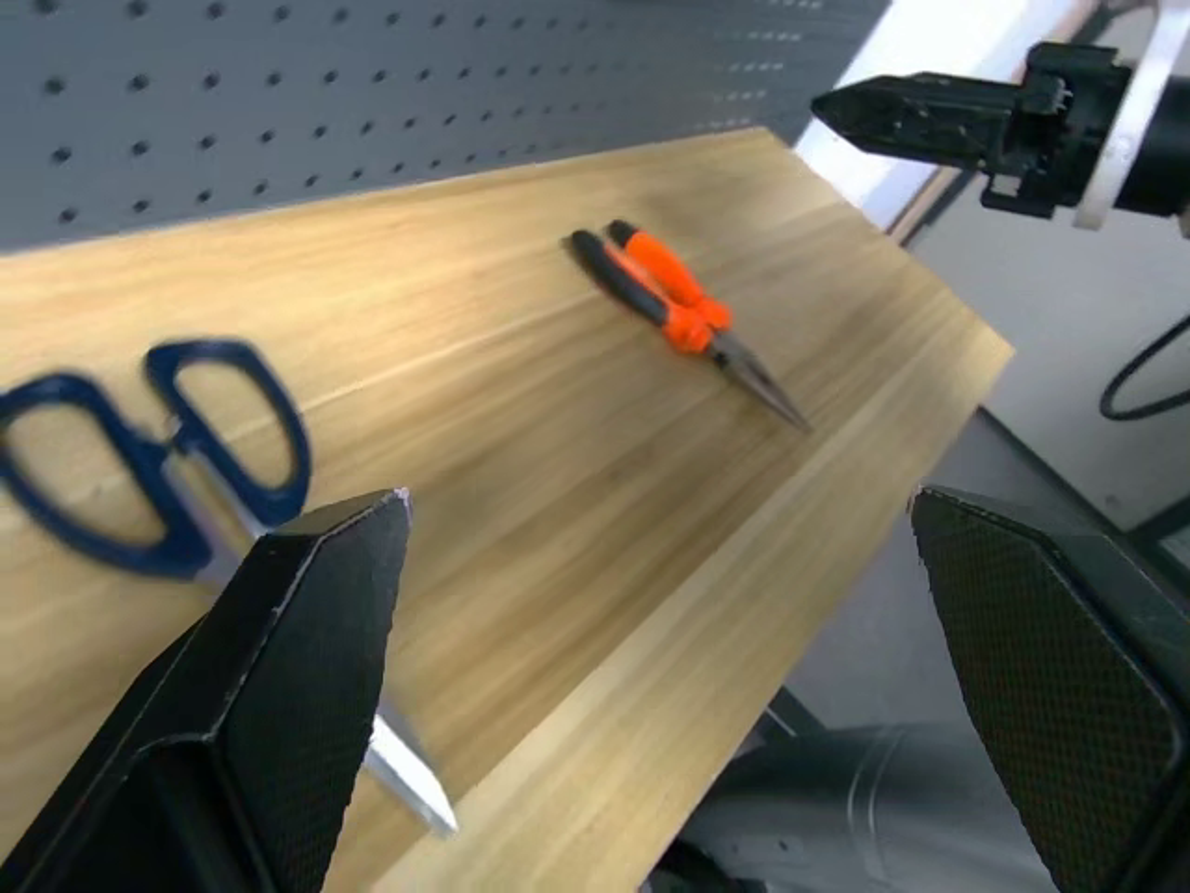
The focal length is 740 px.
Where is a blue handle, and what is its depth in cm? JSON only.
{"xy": [179, 553], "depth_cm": 21.6}
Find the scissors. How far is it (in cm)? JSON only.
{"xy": [642, 274], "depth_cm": 41.3}
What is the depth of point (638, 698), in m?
0.262
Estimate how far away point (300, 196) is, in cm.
32.9
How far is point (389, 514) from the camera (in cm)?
9.7
